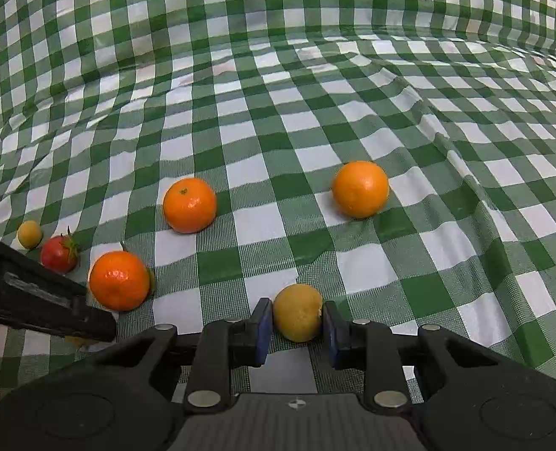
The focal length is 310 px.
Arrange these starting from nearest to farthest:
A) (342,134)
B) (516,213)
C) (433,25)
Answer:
1. (516,213)
2. (342,134)
3. (433,25)

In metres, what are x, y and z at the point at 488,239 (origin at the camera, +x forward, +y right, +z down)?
(0.178, 0.140, 0.008)

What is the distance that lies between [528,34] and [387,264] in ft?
2.356

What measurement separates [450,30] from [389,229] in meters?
0.532

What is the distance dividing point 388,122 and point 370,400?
283 mm

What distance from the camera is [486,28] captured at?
0.453m

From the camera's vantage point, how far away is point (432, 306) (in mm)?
164

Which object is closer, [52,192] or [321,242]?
[321,242]

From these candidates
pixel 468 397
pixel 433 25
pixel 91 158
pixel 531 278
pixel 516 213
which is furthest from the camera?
pixel 433 25

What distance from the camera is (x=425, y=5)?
0.430m

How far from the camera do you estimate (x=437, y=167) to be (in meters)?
0.234

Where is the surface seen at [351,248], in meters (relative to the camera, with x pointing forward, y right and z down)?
(0.200, 0.048, 0.015)

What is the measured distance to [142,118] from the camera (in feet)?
1.133

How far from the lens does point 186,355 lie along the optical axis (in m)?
0.088

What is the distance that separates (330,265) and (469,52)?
1.565 feet

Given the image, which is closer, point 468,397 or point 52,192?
point 468,397

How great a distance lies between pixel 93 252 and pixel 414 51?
1.616ft

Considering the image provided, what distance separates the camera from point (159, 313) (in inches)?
7.23

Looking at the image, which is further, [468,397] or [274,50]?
[274,50]

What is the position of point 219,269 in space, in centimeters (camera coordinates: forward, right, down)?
(20.1, -3.8, 2.8)

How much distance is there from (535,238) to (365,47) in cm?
36.3

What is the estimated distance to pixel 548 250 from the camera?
0.574 ft

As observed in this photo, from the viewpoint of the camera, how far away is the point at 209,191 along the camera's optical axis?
0.714ft
